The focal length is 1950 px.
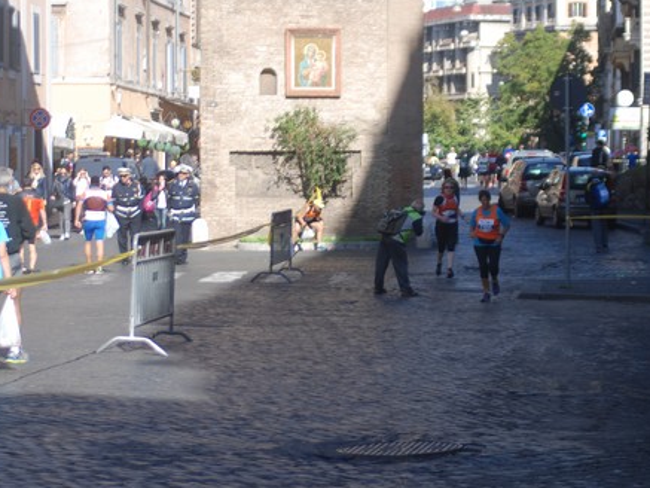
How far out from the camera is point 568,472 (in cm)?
1068

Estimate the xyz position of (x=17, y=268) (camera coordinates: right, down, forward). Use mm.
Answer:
(-3405, 271, 21556)

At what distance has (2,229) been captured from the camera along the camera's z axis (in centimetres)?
1594

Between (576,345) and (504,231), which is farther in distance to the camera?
(504,231)

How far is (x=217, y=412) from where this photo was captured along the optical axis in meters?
13.3

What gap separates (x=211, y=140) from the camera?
39.7 m

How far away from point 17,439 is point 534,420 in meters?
3.48

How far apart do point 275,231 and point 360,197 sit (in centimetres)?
1118

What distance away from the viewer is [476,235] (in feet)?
83.5

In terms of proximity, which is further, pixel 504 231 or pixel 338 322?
pixel 504 231

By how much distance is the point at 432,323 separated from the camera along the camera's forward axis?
21.2 m

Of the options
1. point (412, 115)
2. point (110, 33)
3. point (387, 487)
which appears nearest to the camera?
point (387, 487)

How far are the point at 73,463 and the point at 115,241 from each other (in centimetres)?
3186

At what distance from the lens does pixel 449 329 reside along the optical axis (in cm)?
2042

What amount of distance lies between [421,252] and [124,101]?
3421cm

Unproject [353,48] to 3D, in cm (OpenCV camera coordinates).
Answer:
(57, -397, 3956)

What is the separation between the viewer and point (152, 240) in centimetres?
1857

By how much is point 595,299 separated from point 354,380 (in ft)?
33.0

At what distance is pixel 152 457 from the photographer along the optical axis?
1112 centimetres

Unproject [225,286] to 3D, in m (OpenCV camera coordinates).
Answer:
(-1.40, 0.60, 27.38)

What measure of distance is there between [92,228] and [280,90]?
28.9ft

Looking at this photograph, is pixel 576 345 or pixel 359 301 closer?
pixel 576 345

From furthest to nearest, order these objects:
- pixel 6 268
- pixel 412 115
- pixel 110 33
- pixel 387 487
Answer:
pixel 110 33, pixel 412 115, pixel 6 268, pixel 387 487
